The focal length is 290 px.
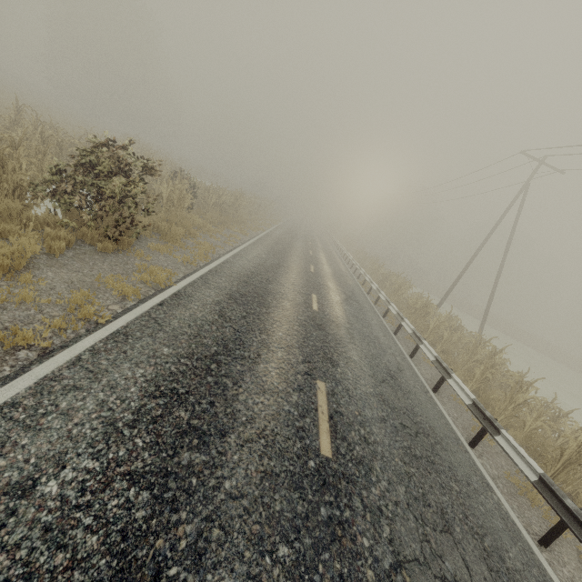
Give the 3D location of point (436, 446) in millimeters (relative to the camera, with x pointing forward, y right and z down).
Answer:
(5594, 2788, 2980)

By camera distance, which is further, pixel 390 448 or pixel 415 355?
pixel 415 355

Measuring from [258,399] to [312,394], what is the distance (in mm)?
1160

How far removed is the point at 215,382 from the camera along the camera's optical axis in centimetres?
434

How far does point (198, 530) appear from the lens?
253 centimetres

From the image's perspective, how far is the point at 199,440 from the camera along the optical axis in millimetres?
3334

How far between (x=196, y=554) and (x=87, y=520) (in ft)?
2.95

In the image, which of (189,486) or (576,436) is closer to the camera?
(189,486)

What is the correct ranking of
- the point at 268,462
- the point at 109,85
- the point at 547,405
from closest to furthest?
the point at 268,462
the point at 547,405
the point at 109,85

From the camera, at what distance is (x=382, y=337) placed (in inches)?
413

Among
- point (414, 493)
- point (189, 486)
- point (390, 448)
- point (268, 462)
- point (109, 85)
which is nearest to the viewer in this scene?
point (189, 486)

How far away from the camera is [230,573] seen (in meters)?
2.36

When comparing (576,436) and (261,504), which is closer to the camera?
(261,504)

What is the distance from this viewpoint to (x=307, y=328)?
7.82 meters

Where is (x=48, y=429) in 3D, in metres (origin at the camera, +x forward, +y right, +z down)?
(2.78, -2.31, 1.32)

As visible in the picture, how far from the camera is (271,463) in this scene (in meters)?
3.47

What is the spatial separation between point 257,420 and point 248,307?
3.69 metres

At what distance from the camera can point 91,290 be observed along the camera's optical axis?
5434 mm

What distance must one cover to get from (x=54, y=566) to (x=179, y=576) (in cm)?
85

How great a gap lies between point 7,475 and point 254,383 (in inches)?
114
